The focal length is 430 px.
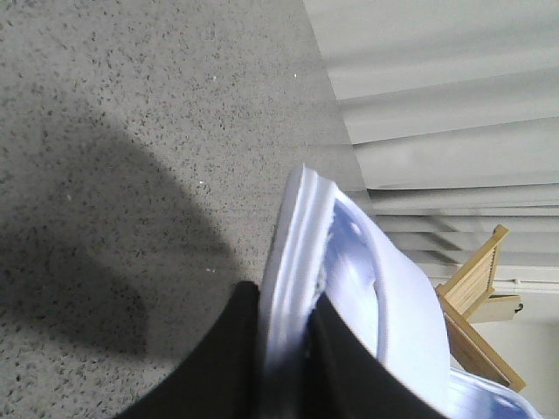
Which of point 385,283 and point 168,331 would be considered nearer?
point 385,283

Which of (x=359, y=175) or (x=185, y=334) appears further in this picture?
(x=359, y=175)

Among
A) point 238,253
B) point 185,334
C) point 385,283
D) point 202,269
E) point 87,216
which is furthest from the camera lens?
point 238,253

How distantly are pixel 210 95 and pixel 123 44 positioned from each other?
9.0 cm

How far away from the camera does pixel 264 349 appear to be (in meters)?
0.090

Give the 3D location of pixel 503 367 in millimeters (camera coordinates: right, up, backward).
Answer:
(406, -319, -789)

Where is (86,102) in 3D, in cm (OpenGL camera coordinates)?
(-9.2, 4.2, -20.5)

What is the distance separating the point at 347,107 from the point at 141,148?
528 millimetres

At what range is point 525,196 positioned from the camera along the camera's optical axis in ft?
2.969

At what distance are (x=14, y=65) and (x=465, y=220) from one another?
41.25 inches

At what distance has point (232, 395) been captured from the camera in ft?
0.218

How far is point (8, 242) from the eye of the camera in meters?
0.167

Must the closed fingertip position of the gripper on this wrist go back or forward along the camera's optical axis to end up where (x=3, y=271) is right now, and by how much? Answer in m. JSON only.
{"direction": "forward", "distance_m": 0.049}

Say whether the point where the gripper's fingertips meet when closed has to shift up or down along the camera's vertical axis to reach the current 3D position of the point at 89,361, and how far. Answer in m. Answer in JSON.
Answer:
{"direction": "down", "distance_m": 0.047}

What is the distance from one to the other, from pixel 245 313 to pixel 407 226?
108.0cm

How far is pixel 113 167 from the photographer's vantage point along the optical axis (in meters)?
0.220

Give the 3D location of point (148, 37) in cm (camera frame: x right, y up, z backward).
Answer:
(-7.6, 8.8, -24.8)

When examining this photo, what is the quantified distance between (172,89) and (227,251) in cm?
12.9

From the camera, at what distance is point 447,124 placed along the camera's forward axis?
2.301 feet

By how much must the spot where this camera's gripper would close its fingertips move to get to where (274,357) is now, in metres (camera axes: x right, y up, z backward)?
(-0.001, -0.001, 0.027)

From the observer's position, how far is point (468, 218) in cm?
104.1

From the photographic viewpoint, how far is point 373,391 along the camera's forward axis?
0.227 feet

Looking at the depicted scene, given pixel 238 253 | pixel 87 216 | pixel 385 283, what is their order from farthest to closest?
pixel 238 253 > pixel 87 216 > pixel 385 283

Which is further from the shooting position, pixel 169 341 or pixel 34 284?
pixel 169 341

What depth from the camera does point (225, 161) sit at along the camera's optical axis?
333mm

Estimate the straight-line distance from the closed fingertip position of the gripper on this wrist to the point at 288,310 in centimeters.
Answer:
2.5

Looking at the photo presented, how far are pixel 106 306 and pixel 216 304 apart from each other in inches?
4.33
